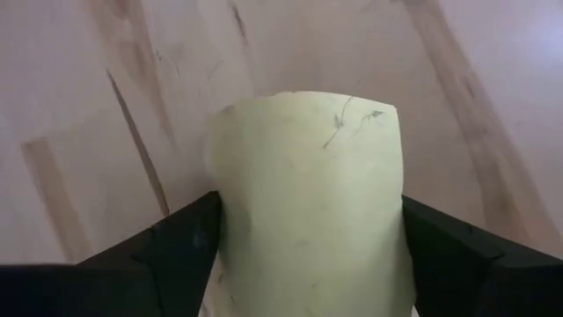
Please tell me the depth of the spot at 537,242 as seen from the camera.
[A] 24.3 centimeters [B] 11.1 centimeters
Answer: B
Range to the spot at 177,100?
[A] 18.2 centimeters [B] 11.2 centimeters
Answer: B
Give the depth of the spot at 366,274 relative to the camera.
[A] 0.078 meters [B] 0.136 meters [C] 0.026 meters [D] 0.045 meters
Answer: A
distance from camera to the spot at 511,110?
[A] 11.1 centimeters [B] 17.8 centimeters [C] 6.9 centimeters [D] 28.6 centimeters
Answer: A
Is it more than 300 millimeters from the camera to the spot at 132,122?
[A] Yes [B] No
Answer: B
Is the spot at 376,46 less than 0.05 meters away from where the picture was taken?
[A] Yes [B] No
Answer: B
